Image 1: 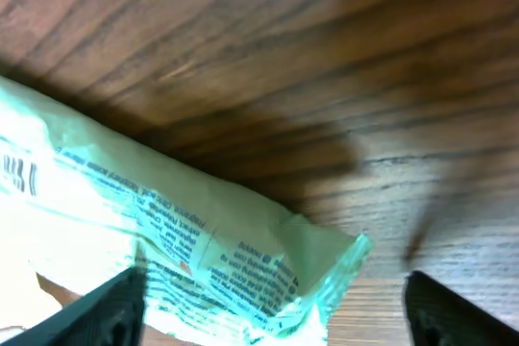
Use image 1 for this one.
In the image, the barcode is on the left.
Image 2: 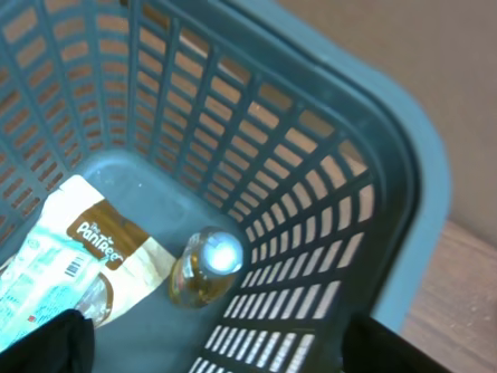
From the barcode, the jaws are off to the right as seen in the photo.
